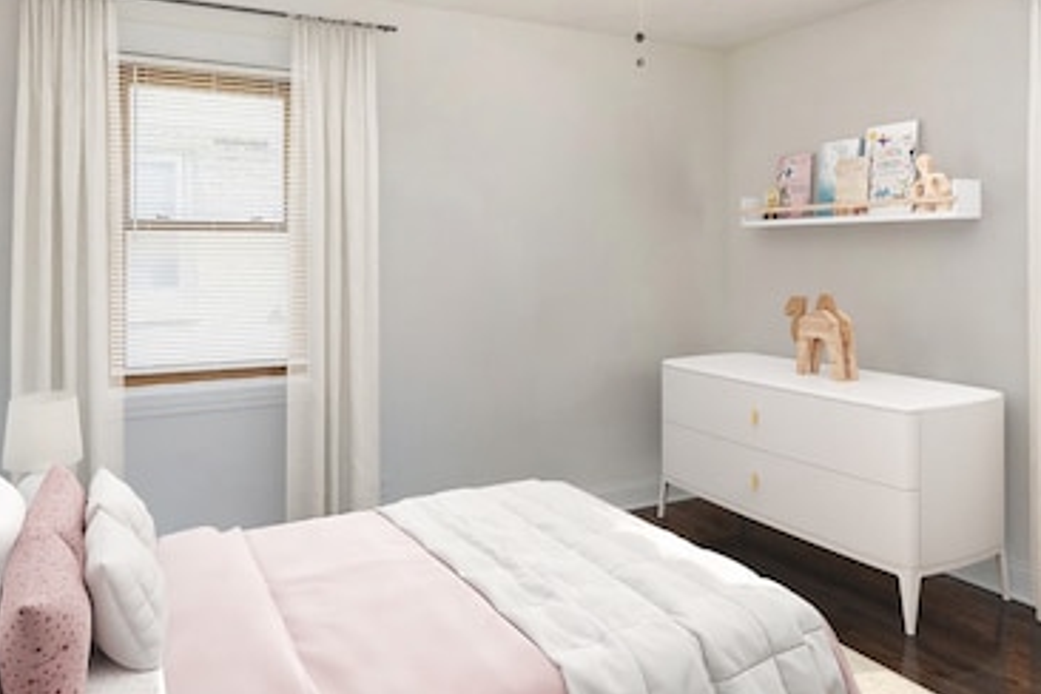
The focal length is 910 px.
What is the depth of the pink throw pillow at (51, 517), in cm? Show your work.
Edges: (57, 465), (80, 562)
Actual size ≈ 23.2 cm
Size in pixels = √((80 - 57)² + (562 - 465)²) = 100 px
Depth = focal length · actual size / size in pixels = 910 · 23.2 / 100 = 211.1 cm
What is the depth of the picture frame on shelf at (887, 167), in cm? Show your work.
Edges: (891, 122), (891, 204)
Actual size ≈ 37.2 cm
Size in pixels = 204 - 122 = 82 px
Depth = focal length · actual size / size in pixels = 910 · 37.2 / 82 = 412.8 cm
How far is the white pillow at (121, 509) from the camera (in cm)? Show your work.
Edges: (87, 500), (155, 525)
Actual size ≈ 18.4 cm
Size in pixels = √((155 - 87)² + (525 - 500)²) = 72 px
Depth = focal length · actual size / size in pixels = 910 · 18.4 / 72 = 232.6 cm
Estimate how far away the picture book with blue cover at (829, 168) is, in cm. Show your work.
Edges: (833, 139), (833, 204)
Actual size ≈ 31.8 cm
Size in pixels = 204 - 139 = 65 px
Depth = focal length · actual size / size in pixels = 910 · 31.8 / 65 = 445.2 cm
